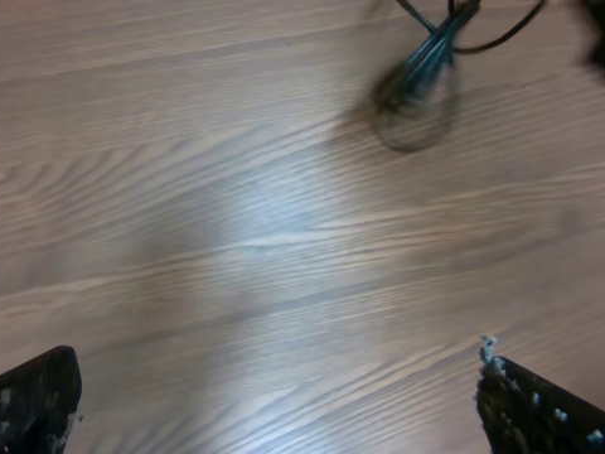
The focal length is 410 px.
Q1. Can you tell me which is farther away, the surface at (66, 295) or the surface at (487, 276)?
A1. surface at (487, 276)

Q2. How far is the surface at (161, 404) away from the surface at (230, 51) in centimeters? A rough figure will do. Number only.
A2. 38

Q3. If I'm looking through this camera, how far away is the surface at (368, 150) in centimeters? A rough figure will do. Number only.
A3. 47

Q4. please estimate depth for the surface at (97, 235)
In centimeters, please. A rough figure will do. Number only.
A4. 41

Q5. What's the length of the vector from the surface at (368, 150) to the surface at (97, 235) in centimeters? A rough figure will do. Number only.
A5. 31

